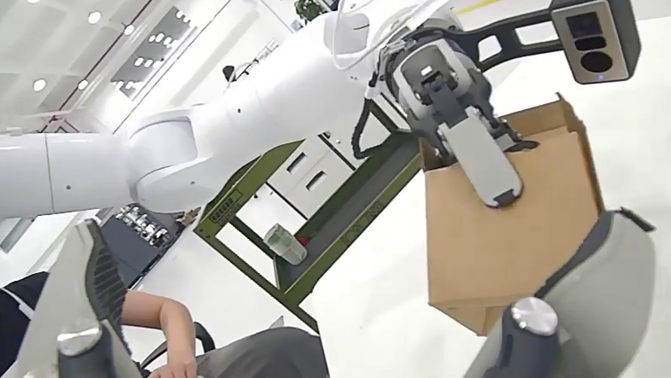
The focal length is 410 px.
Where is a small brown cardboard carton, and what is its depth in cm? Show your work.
Location: (487, 257)
Endpoints: (427, 247), (599, 189)
Apparent span = sqrt((599 - 427)^2 + (247 - 189)^2) = 182 px
Physical span: about 8.8 cm
Distance from the camera = focal length * physical span / apparent span = 410 * 8.8 / 182 = 19.8 cm
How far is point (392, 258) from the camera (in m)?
0.59
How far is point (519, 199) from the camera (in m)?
0.20
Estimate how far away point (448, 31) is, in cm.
29.2
